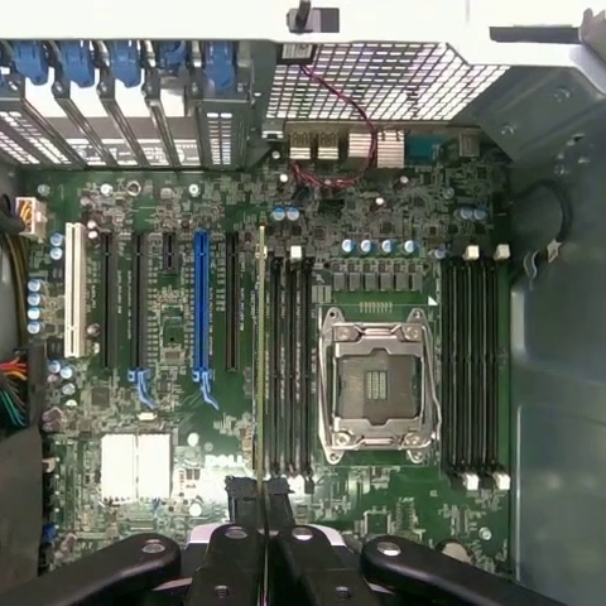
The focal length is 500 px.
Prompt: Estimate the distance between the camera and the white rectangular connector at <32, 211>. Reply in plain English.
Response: Depth: 30.5 cm.

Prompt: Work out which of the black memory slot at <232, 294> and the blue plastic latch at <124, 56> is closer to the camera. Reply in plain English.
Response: That would be the blue plastic latch.

